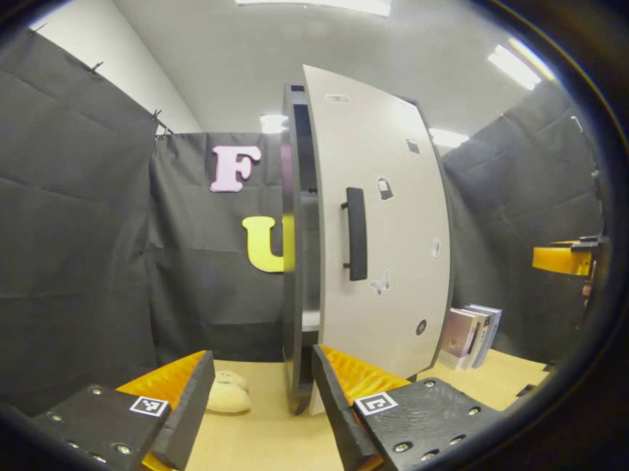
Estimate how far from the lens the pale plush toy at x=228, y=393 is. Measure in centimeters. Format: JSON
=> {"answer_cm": 47.3}
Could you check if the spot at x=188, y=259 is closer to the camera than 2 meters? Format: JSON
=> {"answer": true}
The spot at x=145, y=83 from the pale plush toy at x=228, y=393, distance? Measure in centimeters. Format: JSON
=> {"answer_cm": 284.5}
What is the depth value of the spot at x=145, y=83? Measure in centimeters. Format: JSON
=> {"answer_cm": 139.9}
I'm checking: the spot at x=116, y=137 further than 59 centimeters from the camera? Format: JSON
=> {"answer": true}
